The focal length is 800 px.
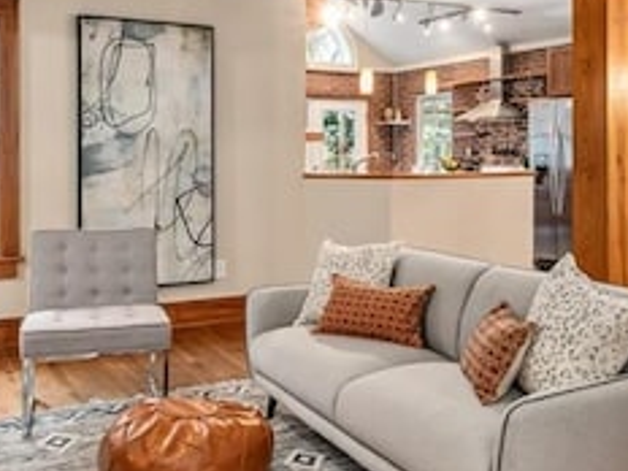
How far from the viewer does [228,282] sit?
584 cm

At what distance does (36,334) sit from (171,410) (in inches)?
40.8

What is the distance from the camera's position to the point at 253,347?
363 centimetres

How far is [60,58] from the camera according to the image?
5.14m

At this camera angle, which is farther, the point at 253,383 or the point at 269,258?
the point at 269,258

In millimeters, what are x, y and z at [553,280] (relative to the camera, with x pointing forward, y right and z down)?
(2685, 805, 142)

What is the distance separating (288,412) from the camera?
3650 mm

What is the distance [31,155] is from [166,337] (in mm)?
1984

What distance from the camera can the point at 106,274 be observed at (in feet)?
13.7

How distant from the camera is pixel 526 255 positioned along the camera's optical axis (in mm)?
6199

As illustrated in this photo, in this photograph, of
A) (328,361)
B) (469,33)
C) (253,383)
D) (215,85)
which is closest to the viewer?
(328,361)

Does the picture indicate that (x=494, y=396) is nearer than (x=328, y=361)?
Yes

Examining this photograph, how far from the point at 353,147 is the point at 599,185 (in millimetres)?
6241

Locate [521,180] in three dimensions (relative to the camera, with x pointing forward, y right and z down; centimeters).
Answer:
(611, 160, -44)

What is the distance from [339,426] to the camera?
9.62ft

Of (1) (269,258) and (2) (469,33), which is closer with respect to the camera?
(1) (269,258)

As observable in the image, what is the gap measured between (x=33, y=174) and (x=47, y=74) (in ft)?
2.11

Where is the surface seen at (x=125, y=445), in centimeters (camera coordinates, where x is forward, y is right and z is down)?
(278, -62, 68)

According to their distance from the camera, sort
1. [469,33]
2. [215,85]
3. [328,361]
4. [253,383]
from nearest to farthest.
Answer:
[328,361] → [253,383] → [215,85] → [469,33]

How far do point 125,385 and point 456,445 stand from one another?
245cm

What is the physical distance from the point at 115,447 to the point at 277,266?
326cm

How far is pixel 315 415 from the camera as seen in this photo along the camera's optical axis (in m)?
3.13

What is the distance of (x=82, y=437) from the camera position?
3.56m
